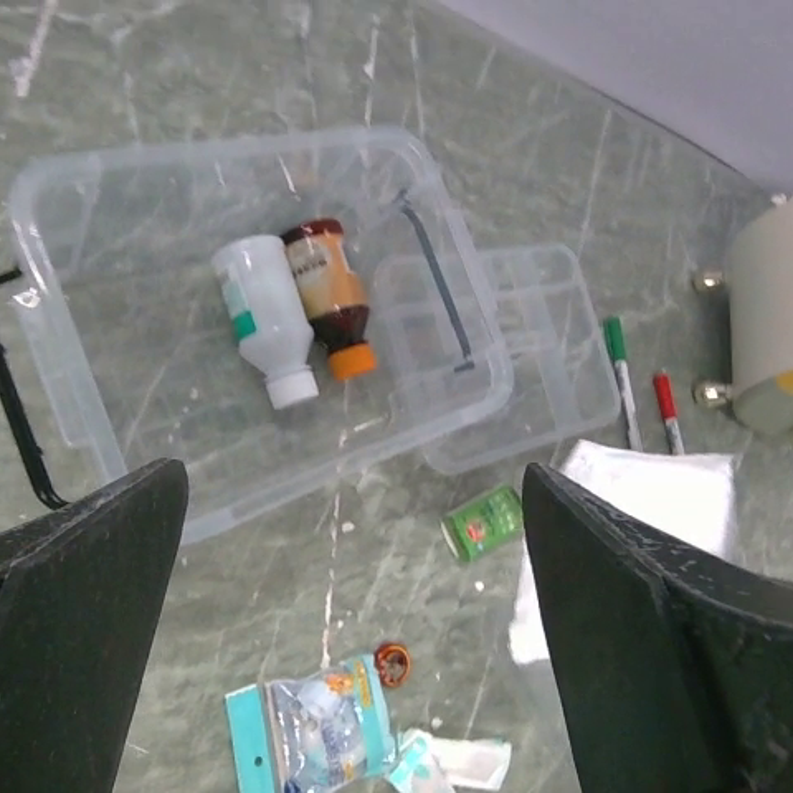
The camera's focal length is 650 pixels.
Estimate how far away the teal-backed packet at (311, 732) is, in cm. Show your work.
Physical span ~ 9.3 cm
Edges: (235, 754), (387, 712)
Span in the image = sqrt((387 - 235)**2 + (754 - 712)**2) = 158 px
Distance = focal length * physical span / span in the image = 650 * 9.3 / 158 = 38.3 cm
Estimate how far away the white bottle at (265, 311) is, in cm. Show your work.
Physical span ~ 9.9 cm
Edges: (242, 240), (296, 402)
Span in the image = sqrt((296 - 242)**2 + (402 - 240)**2) = 171 px
Distance = focal length * physical span / span in the image = 650 * 9.9 / 171 = 37.6 cm
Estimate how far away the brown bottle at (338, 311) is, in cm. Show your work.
Physical span ~ 9.9 cm
Edges: (308, 221), (359, 373)
Span in the image = sqrt((359 - 308)**2 + (373 - 221)**2) = 160 px
Distance = focal length * physical span / span in the image = 650 * 9.9 / 160 = 40.2 cm
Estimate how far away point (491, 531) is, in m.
0.449
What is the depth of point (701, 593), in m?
0.076
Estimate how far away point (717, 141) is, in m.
0.738
